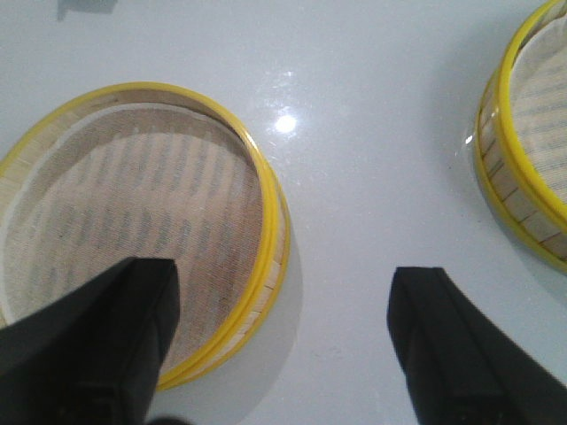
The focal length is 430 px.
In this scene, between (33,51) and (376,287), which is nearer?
(376,287)

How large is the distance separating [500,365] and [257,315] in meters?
0.232

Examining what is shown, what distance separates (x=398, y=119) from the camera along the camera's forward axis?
35.7cm

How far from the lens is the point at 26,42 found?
17.51 inches

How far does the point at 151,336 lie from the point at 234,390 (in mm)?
245

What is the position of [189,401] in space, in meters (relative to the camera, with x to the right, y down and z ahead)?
(-0.068, 0.149, 0.312)

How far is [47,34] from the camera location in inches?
17.49

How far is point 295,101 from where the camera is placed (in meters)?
0.377

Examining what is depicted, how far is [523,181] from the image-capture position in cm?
26.8

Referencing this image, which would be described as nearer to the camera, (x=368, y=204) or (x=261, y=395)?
(x=261, y=395)

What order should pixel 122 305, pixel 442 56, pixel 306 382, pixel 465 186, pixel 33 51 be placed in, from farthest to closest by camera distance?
pixel 33 51 → pixel 442 56 → pixel 465 186 → pixel 306 382 → pixel 122 305

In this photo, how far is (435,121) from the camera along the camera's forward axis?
351 mm

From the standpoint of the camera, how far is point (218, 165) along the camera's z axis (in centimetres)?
33.6

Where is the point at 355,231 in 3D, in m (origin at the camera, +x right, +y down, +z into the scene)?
(0.055, 0.030, 0.333)

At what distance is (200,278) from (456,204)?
197mm

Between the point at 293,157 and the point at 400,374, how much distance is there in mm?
180

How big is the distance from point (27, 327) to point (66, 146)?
1.031 feet

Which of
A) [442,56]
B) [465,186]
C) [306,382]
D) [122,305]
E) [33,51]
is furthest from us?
[33,51]

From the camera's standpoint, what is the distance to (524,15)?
368mm

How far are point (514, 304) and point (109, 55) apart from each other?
40.7cm

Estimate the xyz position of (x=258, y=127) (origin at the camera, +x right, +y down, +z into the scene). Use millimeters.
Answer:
(-23, -56, 375)

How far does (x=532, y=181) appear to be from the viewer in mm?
260

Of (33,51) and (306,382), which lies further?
(33,51)
